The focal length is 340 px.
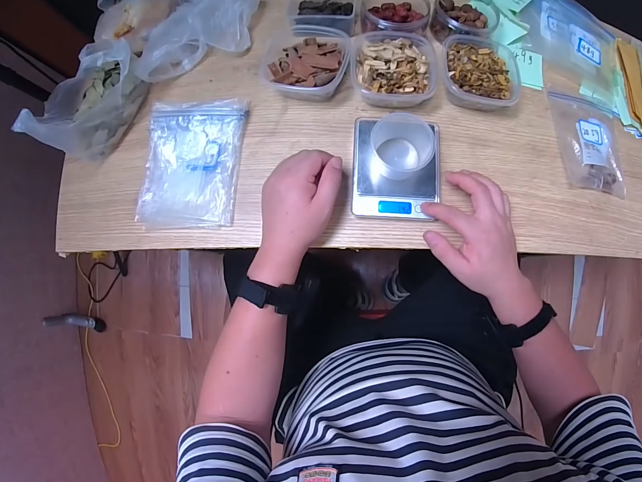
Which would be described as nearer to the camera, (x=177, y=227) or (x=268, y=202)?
(x=268, y=202)

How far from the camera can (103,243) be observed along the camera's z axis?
1.545ft

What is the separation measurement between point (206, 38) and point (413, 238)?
1.406 feet

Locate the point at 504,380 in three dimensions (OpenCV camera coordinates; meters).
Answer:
(0.318, 0.240, 0.488)

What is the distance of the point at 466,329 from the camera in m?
0.530

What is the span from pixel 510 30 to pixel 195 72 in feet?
1.645

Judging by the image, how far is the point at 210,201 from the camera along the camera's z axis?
0.432 metres

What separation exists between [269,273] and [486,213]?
0.830 feet

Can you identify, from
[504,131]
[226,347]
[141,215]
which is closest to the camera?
[226,347]

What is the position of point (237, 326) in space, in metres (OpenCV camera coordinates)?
(-0.096, 0.095, 0.367)

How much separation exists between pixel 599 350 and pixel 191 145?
1.531 meters

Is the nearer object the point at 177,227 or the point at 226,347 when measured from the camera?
the point at 226,347

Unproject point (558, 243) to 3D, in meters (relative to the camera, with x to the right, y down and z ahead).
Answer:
(0.326, -0.004, 0.383)

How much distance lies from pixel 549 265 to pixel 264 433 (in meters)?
1.152

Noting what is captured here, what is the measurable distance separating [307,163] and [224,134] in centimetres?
15.1

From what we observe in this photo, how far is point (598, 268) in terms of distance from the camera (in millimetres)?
988

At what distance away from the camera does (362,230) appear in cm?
41.9

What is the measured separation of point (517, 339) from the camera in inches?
14.13

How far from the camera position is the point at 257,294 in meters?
0.364

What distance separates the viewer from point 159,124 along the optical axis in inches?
17.25

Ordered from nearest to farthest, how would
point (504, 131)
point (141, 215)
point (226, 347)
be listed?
point (226, 347)
point (504, 131)
point (141, 215)

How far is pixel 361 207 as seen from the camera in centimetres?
41.4

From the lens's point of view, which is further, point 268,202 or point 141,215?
point 141,215
